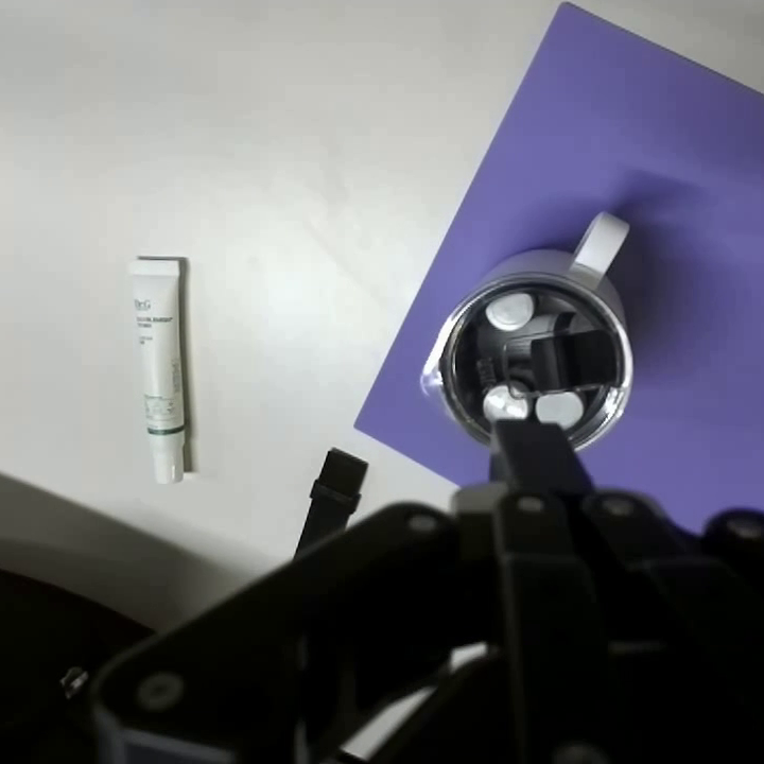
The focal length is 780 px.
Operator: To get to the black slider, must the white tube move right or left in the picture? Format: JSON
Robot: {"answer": "right"}
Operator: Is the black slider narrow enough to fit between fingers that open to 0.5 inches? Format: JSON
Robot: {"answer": false}
